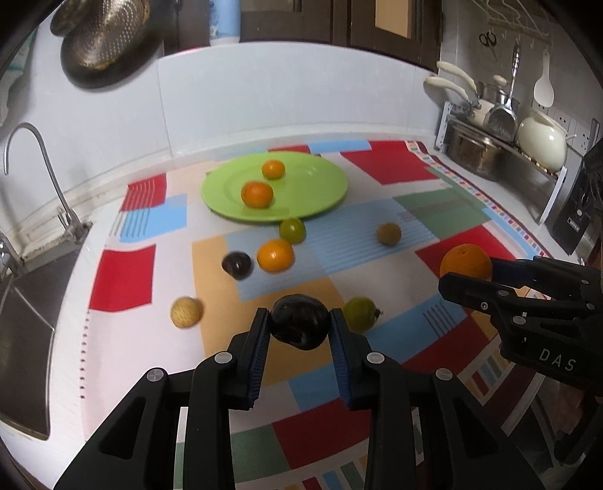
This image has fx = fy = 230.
> So how far away from us is the dark fruit at (300, 326) in this picture?
a) 187 millimetres b) 101 millimetres c) 347 millimetres
b) 101 millimetres
> So how far away from us is pixel (412, 126) in this picture?
a) 284 millimetres b) 514 millimetres
b) 514 millimetres
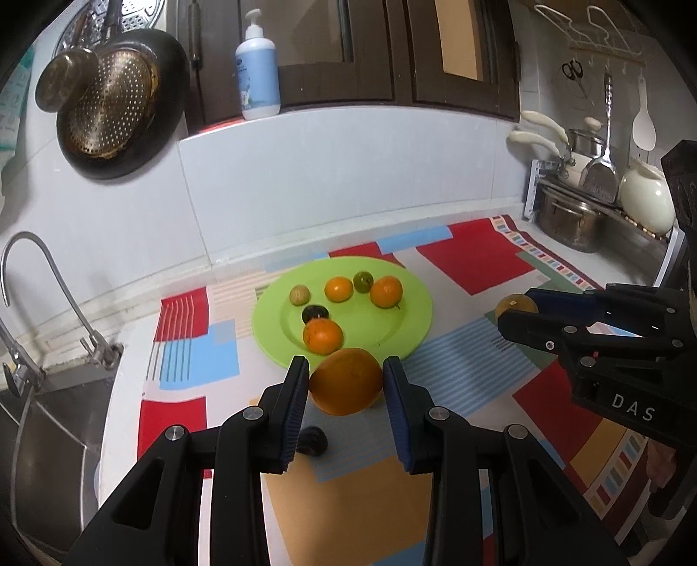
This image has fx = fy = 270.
> So how far away from us is pixel (387, 183) in this picture?
a) 417 millimetres b) 233 millimetres
a) 417 millimetres
> So how far away from us is pixel (520, 284) in this picture?
a) 176 millimetres b) 352 millimetres
b) 352 millimetres
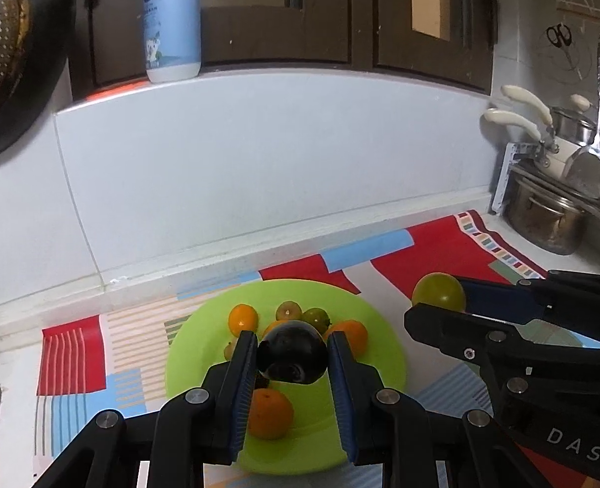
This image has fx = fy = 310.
> So how far away from us is the green fruit at (438, 291) in this picture?
a) 890 millimetres b) 242 millimetres c) 126 millimetres d) 464 millimetres
c) 126 millimetres
> So how far away from us is pixel (141, 75) in this picture?
a) 268 millimetres b) 470 millimetres
a) 268 millimetres
